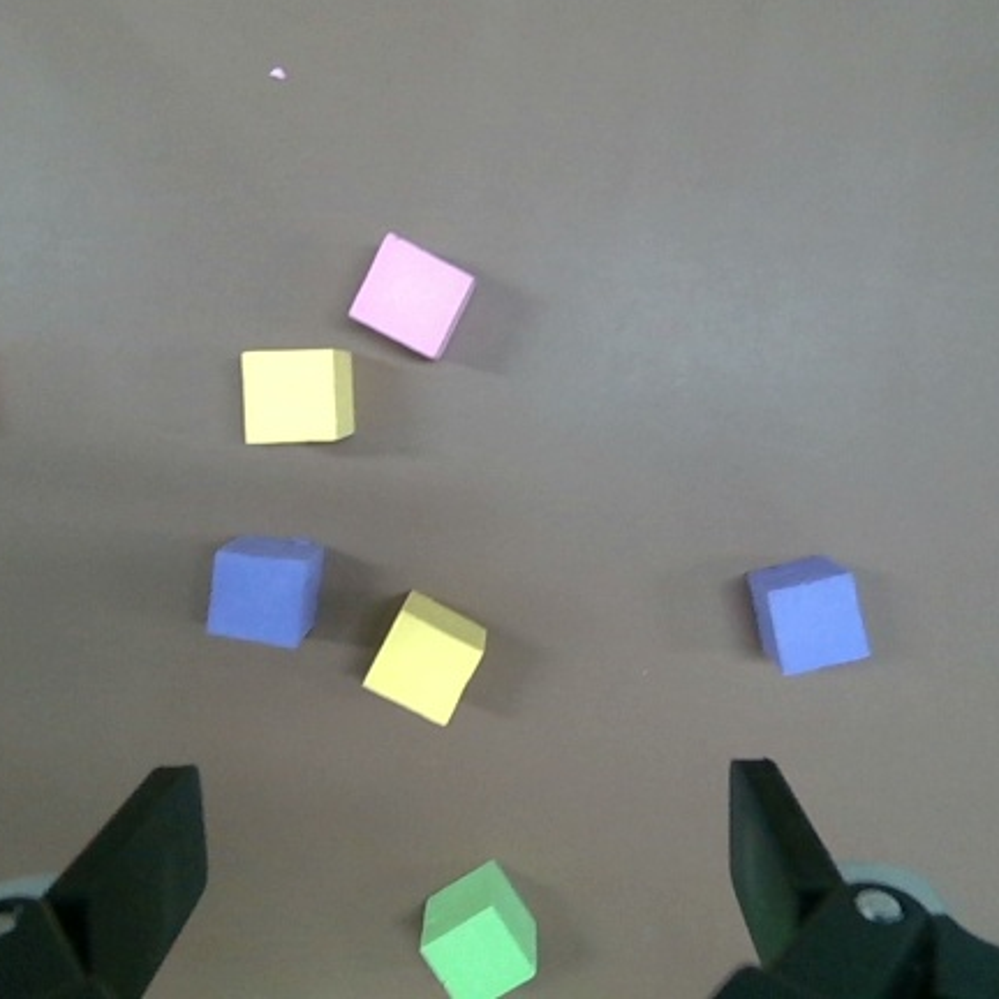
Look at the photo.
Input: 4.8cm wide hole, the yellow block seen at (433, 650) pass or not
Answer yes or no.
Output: No
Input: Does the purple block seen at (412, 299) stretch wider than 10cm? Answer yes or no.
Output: No
